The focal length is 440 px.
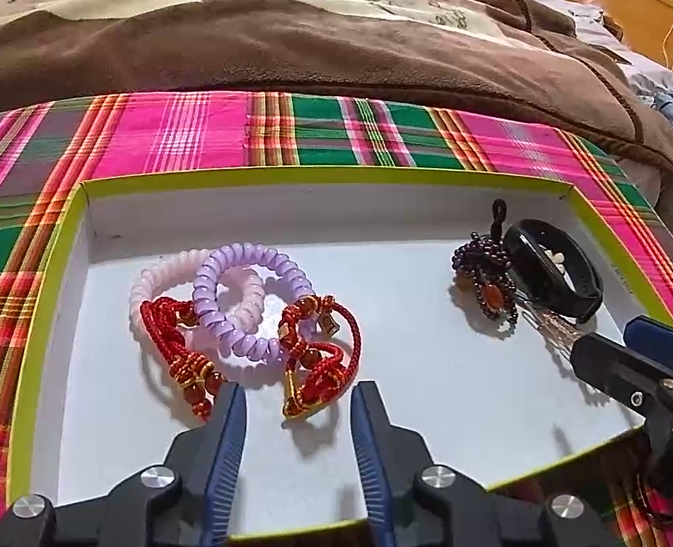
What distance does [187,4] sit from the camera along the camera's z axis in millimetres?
598

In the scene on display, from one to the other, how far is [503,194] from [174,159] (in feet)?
0.643

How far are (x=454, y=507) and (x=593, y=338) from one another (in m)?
0.107

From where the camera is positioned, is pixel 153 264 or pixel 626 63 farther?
pixel 626 63

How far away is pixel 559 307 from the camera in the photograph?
193 mm

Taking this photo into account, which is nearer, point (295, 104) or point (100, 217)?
point (100, 217)

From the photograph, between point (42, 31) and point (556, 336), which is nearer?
point (556, 336)

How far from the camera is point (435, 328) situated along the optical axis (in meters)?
0.187

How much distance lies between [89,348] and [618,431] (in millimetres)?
236

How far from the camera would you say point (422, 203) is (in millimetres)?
225

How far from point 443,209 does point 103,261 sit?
6.91 inches

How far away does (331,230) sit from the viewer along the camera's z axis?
217 mm

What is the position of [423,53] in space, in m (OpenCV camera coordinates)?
(0.154, -0.373, 0.662)

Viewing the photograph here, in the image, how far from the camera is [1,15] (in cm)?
50.7

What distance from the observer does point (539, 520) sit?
68 millimetres

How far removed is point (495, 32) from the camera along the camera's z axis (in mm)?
936

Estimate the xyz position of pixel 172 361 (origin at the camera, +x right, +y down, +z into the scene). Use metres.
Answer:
(-0.056, 0.030, 0.139)

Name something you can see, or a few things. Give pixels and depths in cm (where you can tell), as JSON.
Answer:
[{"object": "tray", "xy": [51, 284], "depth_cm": 13.6}, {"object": "tangled red cord bracelets", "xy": [307, 353]}]
